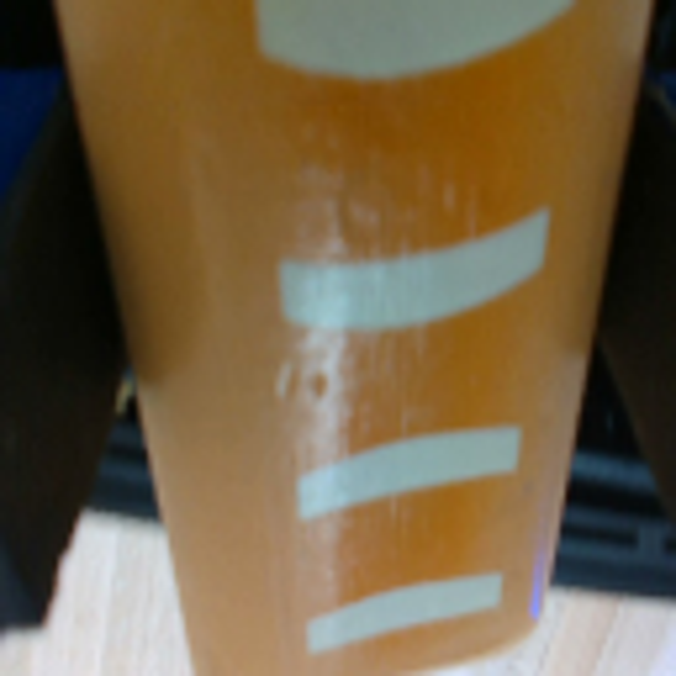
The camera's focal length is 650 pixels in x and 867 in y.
Operator: What distance separates the point at column 546, row 646 from the camera?
Robot: Roughly 38.0 cm from the viewpoint.
Operator: Under 16 cm from the camera, the point at column 150, row 641?
Robot: No
Operator: depth of the point at column 97, row 599
Robot: 33.0 cm.
